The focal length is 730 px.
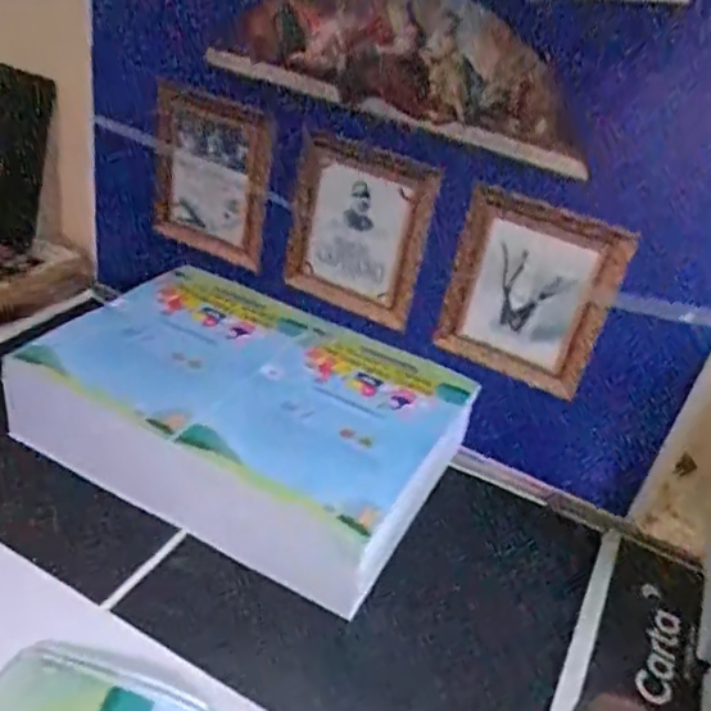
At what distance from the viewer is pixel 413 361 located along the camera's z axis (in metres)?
0.667

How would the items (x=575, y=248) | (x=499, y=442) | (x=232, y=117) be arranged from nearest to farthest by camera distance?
(x=575, y=248) → (x=499, y=442) → (x=232, y=117)

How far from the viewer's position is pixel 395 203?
0.625 metres

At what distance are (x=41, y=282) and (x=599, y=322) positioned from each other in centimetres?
54.5

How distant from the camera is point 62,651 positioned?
44.3 centimetres

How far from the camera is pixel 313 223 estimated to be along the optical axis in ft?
2.239

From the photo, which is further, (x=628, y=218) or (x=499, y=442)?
(x=499, y=442)

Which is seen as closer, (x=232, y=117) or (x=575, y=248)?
(x=575, y=248)

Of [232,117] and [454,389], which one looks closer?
[454,389]

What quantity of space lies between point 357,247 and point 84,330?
9.78 inches

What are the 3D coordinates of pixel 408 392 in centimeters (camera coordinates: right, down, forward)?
(4.5, 3.1, 62.0)

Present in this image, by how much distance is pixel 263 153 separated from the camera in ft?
2.253

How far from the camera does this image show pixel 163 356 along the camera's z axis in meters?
0.609

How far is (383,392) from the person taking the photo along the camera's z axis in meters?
0.613

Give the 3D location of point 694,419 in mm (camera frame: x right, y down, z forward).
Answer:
(268, 50, 576)

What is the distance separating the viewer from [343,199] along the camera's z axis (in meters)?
0.654

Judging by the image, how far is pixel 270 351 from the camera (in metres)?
0.632

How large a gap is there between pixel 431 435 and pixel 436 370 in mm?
100

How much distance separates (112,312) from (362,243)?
229 mm

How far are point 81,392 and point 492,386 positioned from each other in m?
0.337

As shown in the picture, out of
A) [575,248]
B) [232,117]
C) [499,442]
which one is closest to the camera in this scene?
[575,248]

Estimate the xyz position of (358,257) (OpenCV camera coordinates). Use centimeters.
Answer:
(0.3, -8.9, 66.1)

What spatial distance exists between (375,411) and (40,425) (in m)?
0.265
